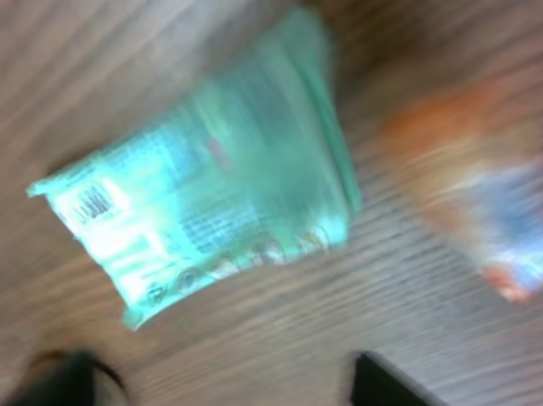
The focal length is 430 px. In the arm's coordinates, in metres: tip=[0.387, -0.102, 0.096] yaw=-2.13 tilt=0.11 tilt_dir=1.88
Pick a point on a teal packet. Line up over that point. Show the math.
Teal packet: pixel (218, 197)
Going straight down, the gripper lands at: (242, 203)
Offset right in the picture ≈ -0.010 m
Offset up in the picture ≈ 0.002 m
Picture right, in the arm's axes = (cos(yaw), sin(yaw)) = (cos(-2.13), sin(-2.13)) = (-0.531, -0.848)
Picture up, in the arm's axes = (-sin(yaw), cos(yaw)) = (0.848, -0.531)
Move = offset right · picture right + offset up · picture up = -0.010 · (-0.531, -0.848) + 0.002 · (0.848, -0.531) = (0.007, 0.007) m
New position = tip + move = (0.387, -0.102) + (0.007, 0.007) = (0.394, -0.095) m
Distance to move = √(0.007² + 0.007²) = 0.010 m
Already lined up (within 0.02 m)? 0.010 < 0.02, so yes
